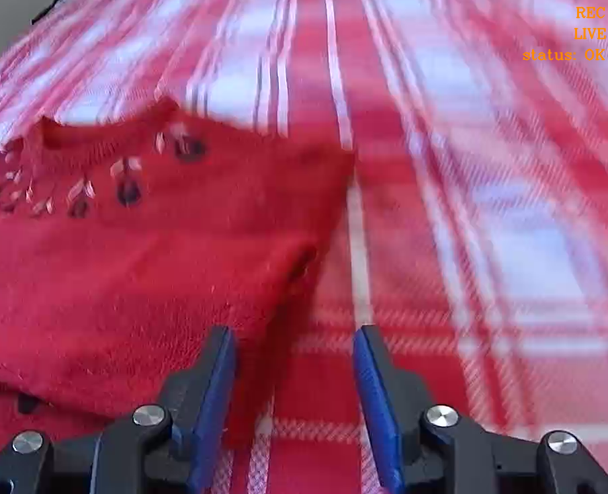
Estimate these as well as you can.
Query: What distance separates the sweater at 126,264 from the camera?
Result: 189 mm
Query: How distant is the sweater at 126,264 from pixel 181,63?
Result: 262 mm
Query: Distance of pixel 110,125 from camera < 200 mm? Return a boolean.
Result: False
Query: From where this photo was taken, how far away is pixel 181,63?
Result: 366 mm
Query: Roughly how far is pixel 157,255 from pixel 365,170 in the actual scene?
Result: 119 mm
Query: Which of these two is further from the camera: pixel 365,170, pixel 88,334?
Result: Pixel 365,170
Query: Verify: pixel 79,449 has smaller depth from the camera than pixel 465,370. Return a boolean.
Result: True
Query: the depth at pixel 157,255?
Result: 189 mm
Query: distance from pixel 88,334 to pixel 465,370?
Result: 159 mm
